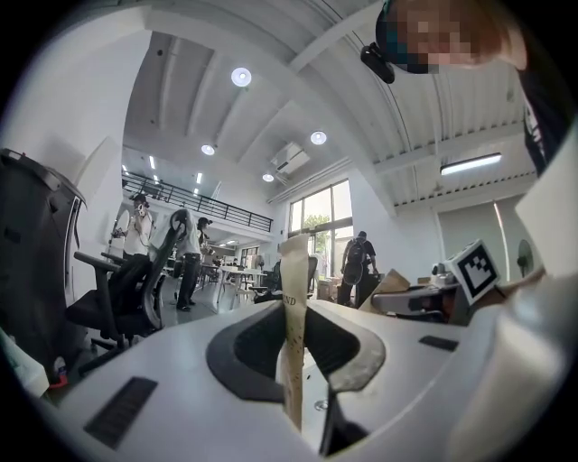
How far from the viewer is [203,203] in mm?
5254

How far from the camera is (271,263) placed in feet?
19.840

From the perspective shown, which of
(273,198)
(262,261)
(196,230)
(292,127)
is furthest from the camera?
(273,198)

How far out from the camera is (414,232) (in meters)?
2.769

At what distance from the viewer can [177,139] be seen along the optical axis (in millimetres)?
4170

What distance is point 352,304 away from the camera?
303.5cm

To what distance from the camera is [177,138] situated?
13.632ft

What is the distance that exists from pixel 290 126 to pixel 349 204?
11.494 ft

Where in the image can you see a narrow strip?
[293,307]

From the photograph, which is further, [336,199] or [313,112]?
[336,199]

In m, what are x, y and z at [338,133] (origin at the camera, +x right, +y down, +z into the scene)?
(0.557, -1.142, 1.336)

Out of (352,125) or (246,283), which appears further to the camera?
(246,283)

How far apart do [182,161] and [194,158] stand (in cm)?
53.5

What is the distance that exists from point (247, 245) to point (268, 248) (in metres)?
1.301

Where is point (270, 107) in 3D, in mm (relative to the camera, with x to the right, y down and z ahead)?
(-674, -4246, 3669)

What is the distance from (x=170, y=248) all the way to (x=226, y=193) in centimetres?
599.7

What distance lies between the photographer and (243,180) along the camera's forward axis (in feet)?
20.542

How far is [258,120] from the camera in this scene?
4122mm
